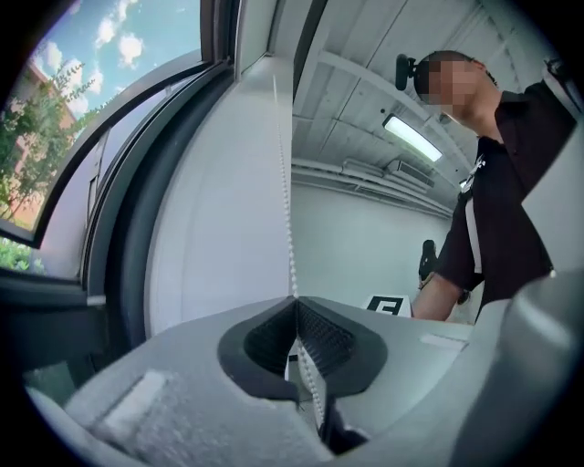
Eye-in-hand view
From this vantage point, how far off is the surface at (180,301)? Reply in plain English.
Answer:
The depth is 0.16 m.
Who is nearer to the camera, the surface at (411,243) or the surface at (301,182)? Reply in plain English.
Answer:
The surface at (301,182) is closer to the camera.
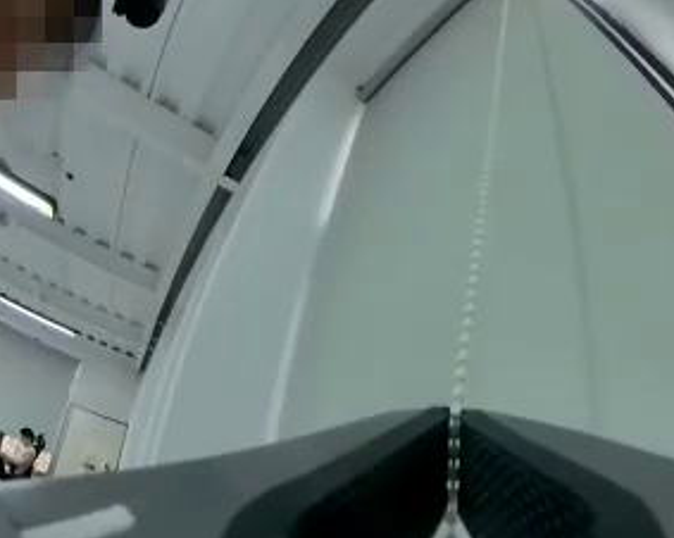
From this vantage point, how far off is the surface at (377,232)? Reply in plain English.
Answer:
The depth is 0.65 m.
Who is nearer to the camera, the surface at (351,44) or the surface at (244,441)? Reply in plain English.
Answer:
The surface at (244,441) is closer to the camera.
